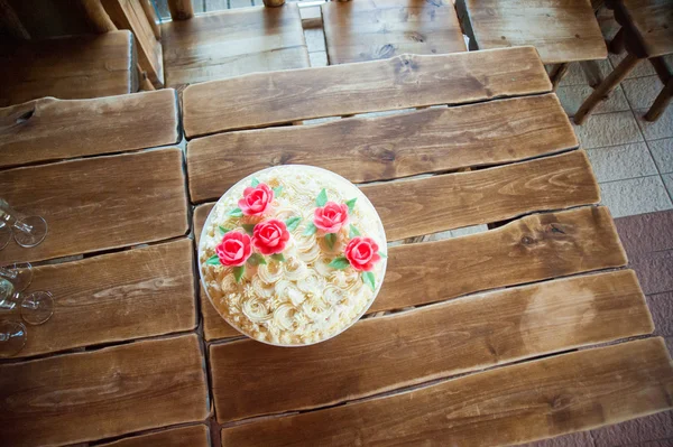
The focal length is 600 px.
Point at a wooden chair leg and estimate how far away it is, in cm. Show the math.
Location: (606, 87)
Endpoints: (574, 121), (635, 56)
Apparent span = sqrt((635 - 574)^2 + (121 - 56)^2) = 89 px
Real span ≈ 27.0 cm
Depth = focal length * real span / apparent span = 600 * 27.0 / 89 = 182.0 cm
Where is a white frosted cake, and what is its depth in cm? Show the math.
Location: (293, 254)
Endpoints: (201, 277), (383, 232)
Apparent span = sqrt((383 - 201)^2 + (277 - 232)^2) = 187 px
Real span ≈ 31.6 cm
Depth = focal length * real span / apparent span = 600 * 31.6 / 187 = 101.4 cm
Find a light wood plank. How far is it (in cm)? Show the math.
Location: (429, 344)
Endpoints: (213, 391), (644, 297)
Apparent span = sqrt((644 - 213)^2 + (391 - 297)^2) = 441 px
Real span ≈ 83.2 cm
Depth = focal length * real span / apparent span = 600 * 83.2 / 441 = 113.2 cm
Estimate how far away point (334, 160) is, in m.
1.225
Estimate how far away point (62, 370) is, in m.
1.098
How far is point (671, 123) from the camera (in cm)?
200.6
